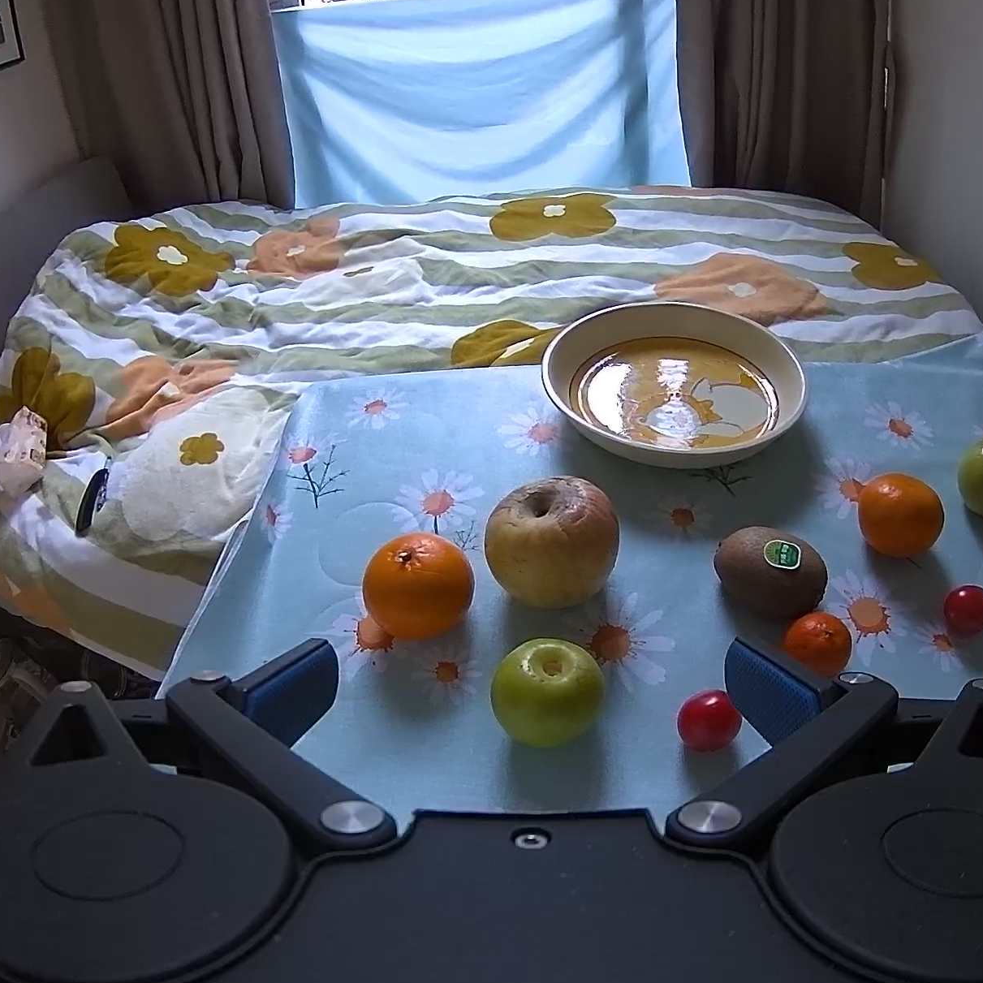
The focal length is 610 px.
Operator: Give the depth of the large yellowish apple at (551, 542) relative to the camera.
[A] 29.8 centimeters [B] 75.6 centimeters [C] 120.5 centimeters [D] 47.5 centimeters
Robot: [A]
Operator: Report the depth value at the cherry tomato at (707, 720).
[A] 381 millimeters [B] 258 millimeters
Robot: [B]
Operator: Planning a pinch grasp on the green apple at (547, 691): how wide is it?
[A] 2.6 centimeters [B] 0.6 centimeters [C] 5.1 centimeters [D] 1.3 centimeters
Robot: [C]
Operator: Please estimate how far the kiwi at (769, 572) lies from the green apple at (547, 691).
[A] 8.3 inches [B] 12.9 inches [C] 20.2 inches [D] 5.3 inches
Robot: [D]
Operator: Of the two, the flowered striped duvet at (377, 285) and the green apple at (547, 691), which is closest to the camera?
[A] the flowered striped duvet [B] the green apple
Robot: [B]
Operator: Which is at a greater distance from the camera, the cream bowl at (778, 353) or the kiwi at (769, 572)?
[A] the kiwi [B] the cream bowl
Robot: [B]
